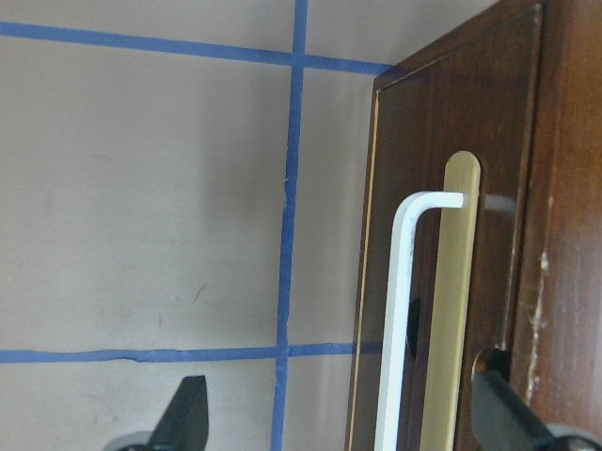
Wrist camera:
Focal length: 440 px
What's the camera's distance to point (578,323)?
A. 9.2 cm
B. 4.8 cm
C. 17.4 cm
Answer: C.
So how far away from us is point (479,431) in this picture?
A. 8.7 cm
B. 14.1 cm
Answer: B.
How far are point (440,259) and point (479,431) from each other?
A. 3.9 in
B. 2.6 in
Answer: A.
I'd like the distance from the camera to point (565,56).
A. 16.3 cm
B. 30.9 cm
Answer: A.
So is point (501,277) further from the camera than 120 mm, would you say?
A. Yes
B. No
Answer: A.
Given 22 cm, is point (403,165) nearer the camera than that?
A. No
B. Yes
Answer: A.
